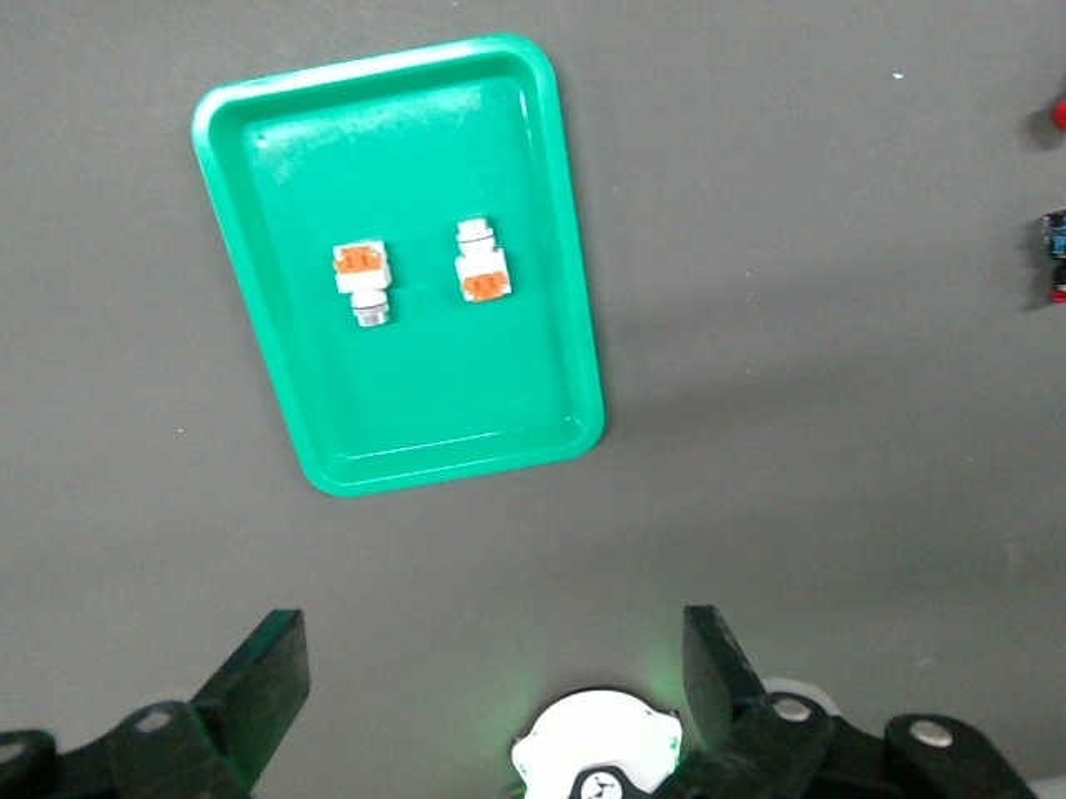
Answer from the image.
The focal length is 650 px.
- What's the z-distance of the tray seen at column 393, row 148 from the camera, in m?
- Depth: 0.494 m.
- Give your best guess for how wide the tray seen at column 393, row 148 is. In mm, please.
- That'd be about 265 mm.
